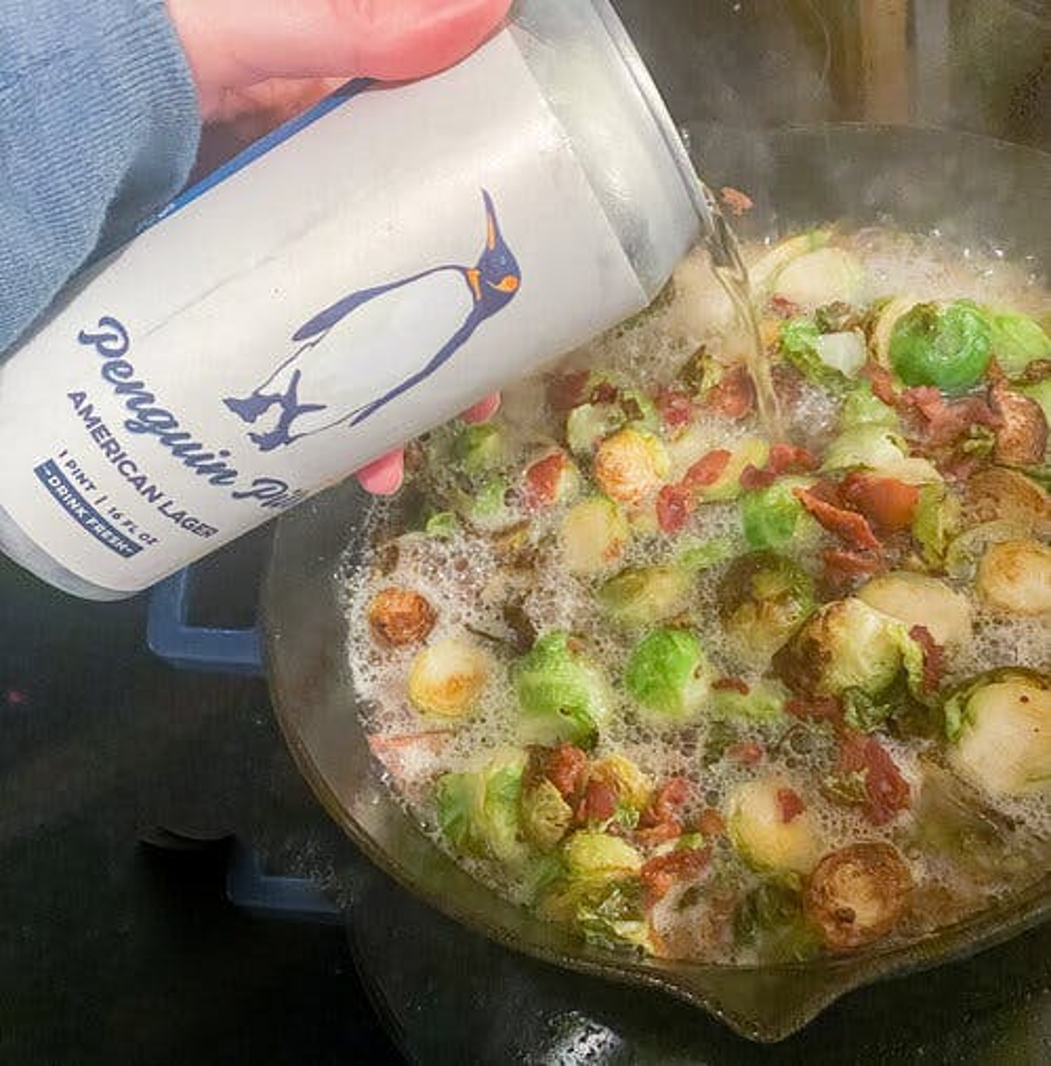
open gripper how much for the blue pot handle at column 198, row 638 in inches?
approximately 1.7 inches
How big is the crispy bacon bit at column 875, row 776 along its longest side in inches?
approximately 1.1 inches
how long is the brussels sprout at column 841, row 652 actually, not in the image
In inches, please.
approximately 1.5 inches
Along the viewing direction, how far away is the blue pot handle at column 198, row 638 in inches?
approximately 26.1 inches
